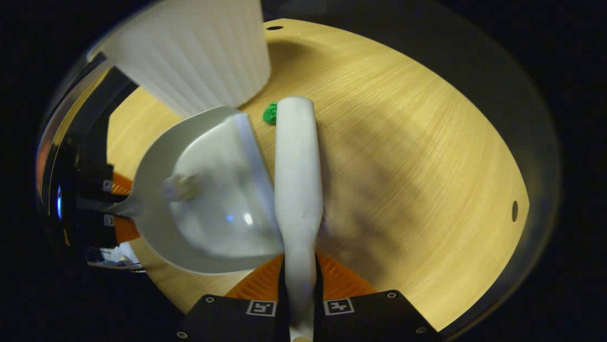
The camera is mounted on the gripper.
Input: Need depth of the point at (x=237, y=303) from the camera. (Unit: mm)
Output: roughly 59mm
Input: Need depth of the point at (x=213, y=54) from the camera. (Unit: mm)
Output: roughly 118mm
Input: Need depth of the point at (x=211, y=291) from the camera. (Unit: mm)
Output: roughly 167mm
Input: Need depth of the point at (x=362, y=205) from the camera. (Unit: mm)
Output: roughly 200mm
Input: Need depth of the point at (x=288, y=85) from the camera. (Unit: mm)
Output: roughly 255mm
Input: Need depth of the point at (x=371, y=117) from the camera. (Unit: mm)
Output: roughly 233mm
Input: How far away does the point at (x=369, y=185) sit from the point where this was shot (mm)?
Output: roughly 206mm
